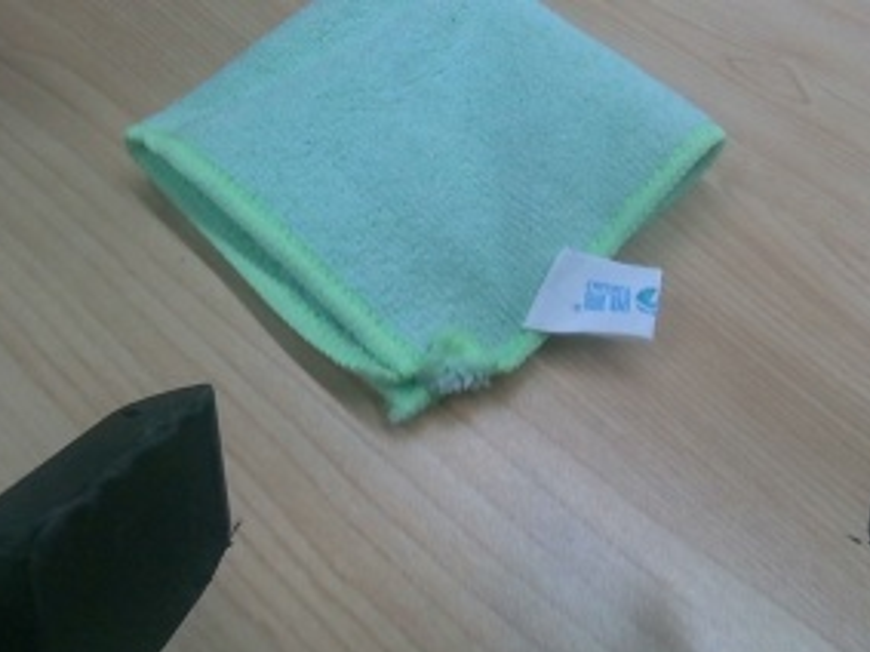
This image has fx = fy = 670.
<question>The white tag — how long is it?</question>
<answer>I'd guess 1.1 inches.</answer>
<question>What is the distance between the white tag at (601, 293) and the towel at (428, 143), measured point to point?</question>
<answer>approx 2.5 inches</answer>
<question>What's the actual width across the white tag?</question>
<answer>I'd say 0.7 inches.</answer>
